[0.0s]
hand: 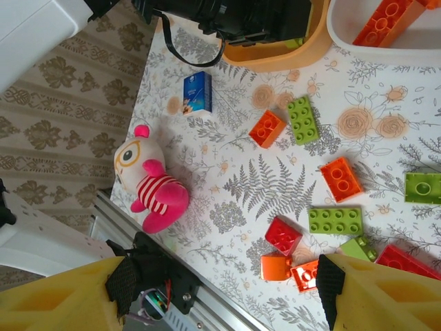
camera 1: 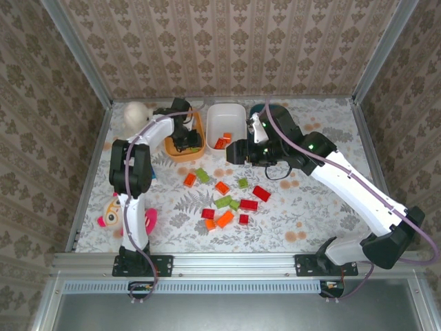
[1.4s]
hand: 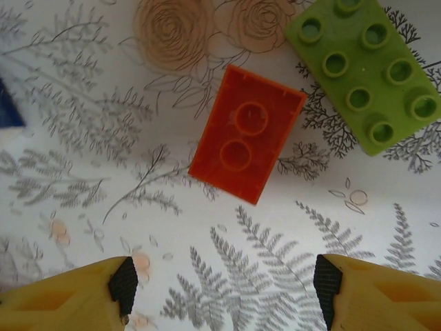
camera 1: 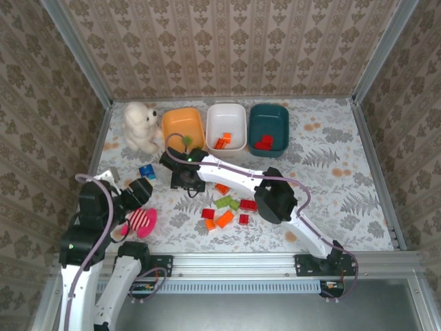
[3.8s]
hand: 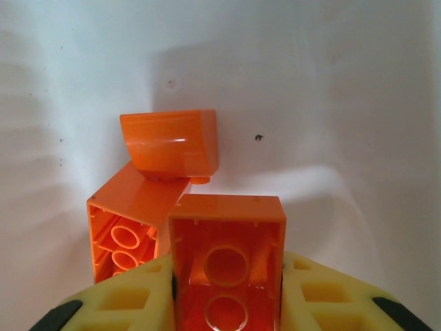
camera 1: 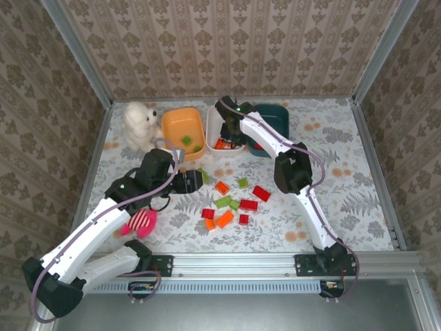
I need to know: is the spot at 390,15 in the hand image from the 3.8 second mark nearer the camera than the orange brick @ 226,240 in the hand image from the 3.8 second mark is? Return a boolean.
False
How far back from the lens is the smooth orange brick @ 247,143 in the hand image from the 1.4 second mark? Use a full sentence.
By my estimate, the smooth orange brick @ 247,143 in the hand image from the 1.4 second mark is 107 mm from the camera.
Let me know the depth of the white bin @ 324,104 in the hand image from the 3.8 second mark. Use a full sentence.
The depth of the white bin @ 324,104 in the hand image from the 3.8 second mark is 116 mm.
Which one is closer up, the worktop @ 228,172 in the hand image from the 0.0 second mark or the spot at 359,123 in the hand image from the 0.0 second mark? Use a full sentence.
Comparing how far the worktop @ 228,172 in the hand image from the 0.0 second mark and the spot at 359,123 in the hand image from the 0.0 second mark are from the camera, the nearer is the spot at 359,123 in the hand image from the 0.0 second mark.
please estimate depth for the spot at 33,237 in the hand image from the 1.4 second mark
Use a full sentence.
Seen from the camera, the spot at 33,237 in the hand image from the 1.4 second mark lies at a depth of 176 mm.
